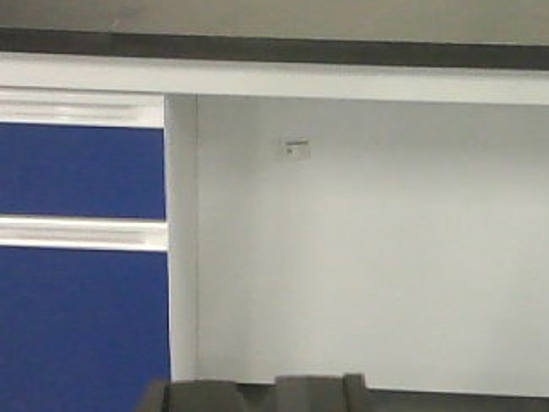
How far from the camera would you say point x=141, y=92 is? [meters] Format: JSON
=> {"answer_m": 0.827}
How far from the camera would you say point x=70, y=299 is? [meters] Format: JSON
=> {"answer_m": 0.940}
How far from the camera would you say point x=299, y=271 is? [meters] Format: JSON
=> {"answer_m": 1.316}
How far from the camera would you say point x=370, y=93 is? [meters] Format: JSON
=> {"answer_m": 0.814}
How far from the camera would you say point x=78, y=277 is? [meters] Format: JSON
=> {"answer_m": 0.927}
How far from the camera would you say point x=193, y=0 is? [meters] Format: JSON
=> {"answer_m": 0.878}
